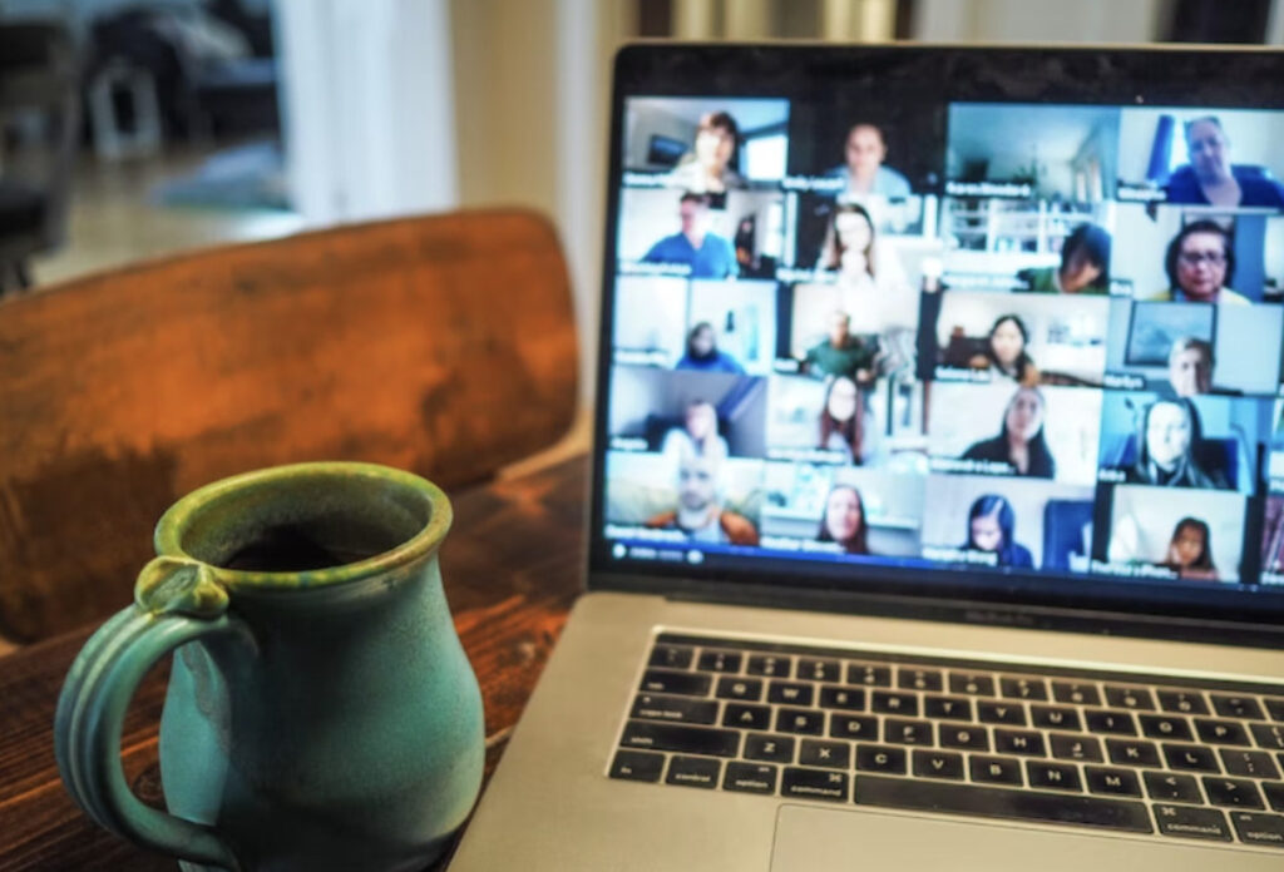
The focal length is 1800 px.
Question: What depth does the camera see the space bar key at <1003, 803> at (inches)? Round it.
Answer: Roughly 22 inches.

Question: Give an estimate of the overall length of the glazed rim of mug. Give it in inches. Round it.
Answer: It measures roughly 4 inches.

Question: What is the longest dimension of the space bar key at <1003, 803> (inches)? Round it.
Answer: Maybe 4 inches.

